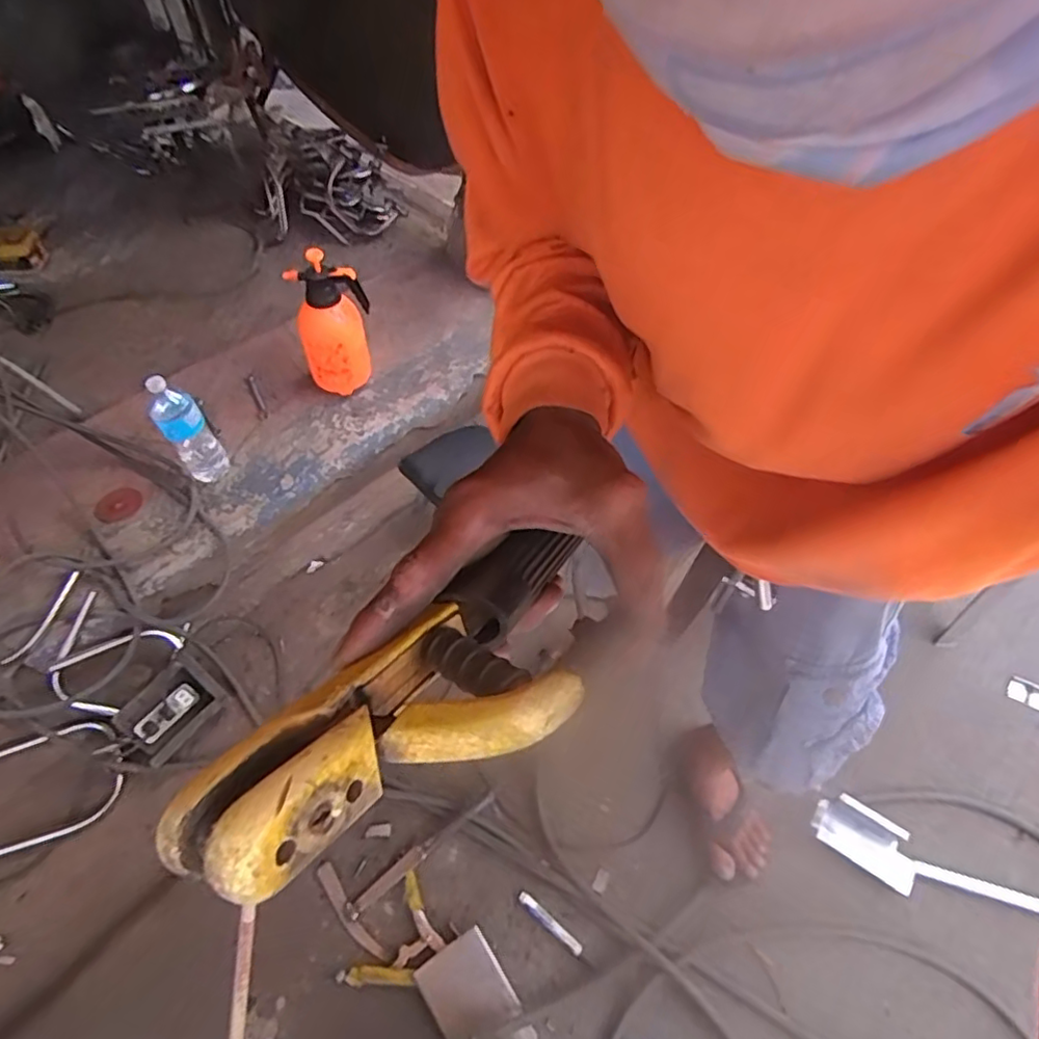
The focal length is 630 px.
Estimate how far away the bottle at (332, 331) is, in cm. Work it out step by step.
Endpoints: (310, 246), (352, 395)
True span ≈ 33.0 cm
Span in the image = √((352 - 310)² + (395 - 246)²) = 155 px
Distance = focal length × true span / span in the image = 630 × 33.0 / 155 = 134.1 cm
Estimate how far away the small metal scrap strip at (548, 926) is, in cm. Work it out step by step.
Endpoints: (518, 894), (581, 954)
True span ≈ 12.9 cm
Span in the image = √((581 - 518)² + (954 - 894)²) = 87 px
Distance = focal length × true span / span in the image = 630 × 12.9 / 87 = 93.4 cm
